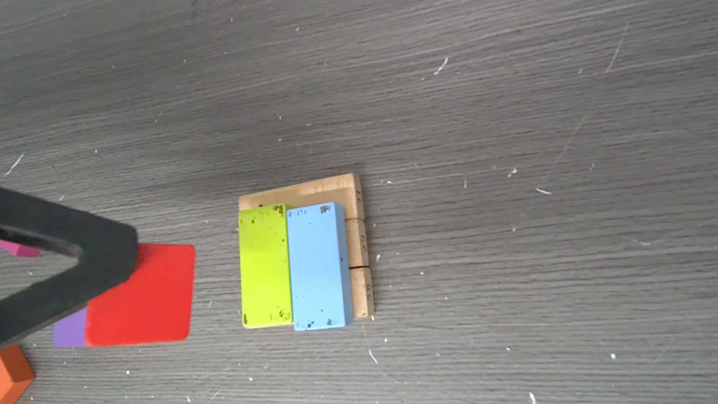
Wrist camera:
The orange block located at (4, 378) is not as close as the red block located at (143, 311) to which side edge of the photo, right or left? Right.
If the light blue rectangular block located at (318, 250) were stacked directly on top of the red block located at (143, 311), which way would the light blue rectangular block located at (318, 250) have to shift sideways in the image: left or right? Left.
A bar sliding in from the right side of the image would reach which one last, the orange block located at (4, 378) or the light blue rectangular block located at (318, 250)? The orange block.
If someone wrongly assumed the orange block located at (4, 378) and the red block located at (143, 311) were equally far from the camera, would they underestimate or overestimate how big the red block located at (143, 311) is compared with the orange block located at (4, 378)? Overestimate.
